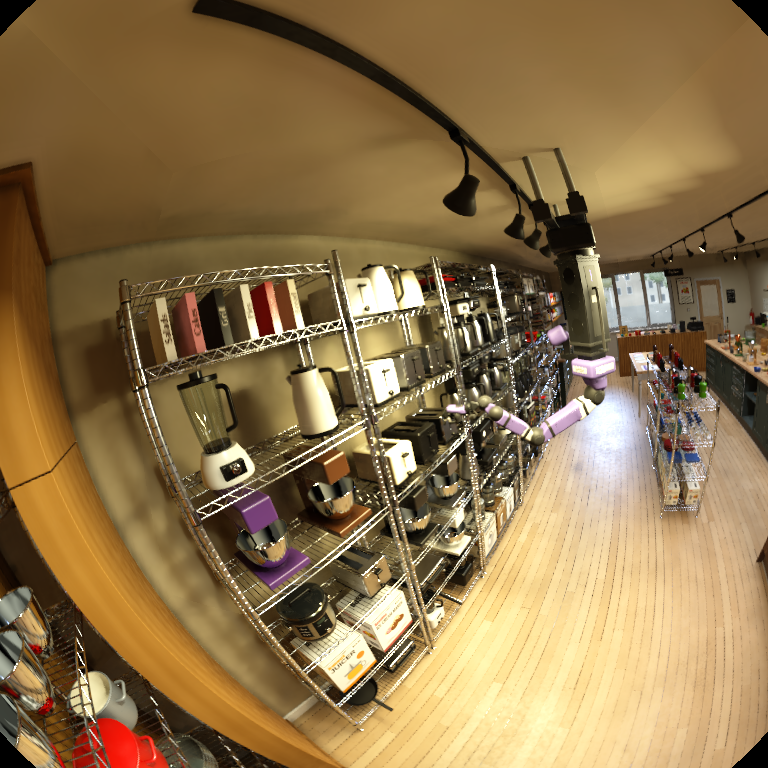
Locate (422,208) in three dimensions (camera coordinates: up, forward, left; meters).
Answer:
(0.923, 1.457, -0.203)

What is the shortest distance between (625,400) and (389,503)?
17.975 feet

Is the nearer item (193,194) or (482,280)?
(193,194)

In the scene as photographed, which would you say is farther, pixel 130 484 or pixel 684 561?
pixel 684 561

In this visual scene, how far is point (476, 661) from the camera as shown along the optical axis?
4.570ft

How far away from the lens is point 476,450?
7.993 ft

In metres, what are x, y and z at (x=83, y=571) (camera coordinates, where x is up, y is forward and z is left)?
(-0.388, 0.342, 0.622)

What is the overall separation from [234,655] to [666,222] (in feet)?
15.338

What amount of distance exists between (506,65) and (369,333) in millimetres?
1539

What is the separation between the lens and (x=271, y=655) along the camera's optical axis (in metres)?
1.123

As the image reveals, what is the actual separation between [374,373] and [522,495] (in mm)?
2535

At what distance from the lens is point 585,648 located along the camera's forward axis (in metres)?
1.172

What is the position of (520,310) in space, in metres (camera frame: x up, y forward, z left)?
(0.811, 3.160, -1.507)

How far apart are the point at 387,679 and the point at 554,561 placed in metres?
1.608

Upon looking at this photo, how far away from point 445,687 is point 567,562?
1.403 meters

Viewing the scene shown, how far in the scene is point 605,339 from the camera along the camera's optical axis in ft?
3.914

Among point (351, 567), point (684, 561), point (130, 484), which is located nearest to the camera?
point (130, 484)

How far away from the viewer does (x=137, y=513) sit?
825 mm

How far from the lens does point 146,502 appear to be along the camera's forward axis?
33.89 inches

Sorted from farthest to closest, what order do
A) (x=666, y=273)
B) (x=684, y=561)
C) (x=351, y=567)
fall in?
(x=666, y=273) > (x=684, y=561) > (x=351, y=567)

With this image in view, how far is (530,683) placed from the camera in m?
1.097

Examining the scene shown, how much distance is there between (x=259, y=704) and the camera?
0.868 metres

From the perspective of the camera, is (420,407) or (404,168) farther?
(420,407)
